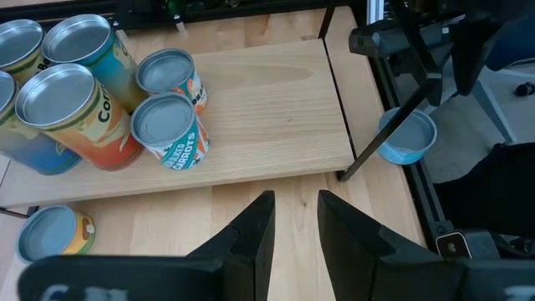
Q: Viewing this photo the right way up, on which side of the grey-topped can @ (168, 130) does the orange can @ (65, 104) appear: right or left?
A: left
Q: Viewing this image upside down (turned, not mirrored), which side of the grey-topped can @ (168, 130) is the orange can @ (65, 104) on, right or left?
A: right
